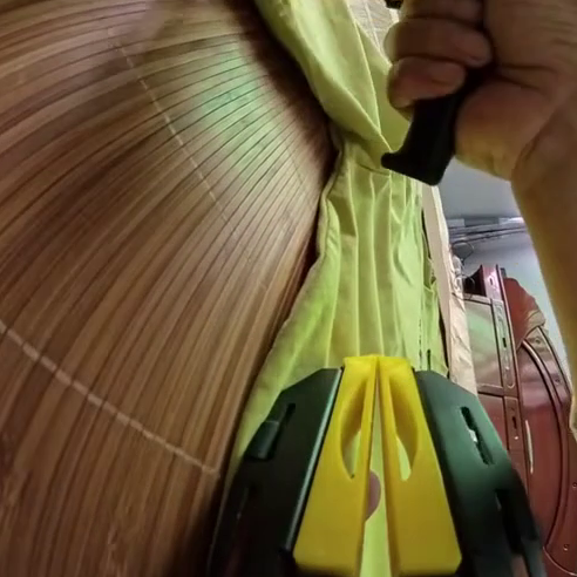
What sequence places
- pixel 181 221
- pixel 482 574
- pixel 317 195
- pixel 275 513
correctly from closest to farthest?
pixel 482 574
pixel 275 513
pixel 181 221
pixel 317 195

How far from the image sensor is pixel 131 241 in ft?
0.236

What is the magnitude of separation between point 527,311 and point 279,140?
2075 mm

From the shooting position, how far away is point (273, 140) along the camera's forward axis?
13.9cm

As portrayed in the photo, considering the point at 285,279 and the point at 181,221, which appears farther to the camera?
the point at 285,279

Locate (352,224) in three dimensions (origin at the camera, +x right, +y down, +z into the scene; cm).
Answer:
(3.7, -3.9, 19.6)

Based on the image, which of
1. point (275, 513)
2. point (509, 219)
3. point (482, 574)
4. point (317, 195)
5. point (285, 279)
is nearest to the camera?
point (482, 574)

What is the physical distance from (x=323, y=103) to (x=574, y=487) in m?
1.657

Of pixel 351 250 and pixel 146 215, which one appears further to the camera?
pixel 351 250

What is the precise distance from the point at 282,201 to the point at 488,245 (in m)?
2.483

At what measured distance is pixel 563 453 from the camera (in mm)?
1003

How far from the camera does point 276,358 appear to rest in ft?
0.374

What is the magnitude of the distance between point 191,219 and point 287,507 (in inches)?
2.95

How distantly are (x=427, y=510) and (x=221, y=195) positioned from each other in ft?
0.333

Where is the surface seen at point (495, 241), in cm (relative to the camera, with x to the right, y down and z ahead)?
(145.6, -41.3, 210.0)

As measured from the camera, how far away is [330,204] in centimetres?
18.7

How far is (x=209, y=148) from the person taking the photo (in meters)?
0.100

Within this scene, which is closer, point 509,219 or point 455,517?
point 455,517

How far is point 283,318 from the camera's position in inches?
5.03

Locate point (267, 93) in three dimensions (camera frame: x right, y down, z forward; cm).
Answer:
(-1.3, -8.6, 13.8)

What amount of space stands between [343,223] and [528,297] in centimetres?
209.3

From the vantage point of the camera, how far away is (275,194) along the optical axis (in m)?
0.134

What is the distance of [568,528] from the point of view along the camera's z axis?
0.766 metres
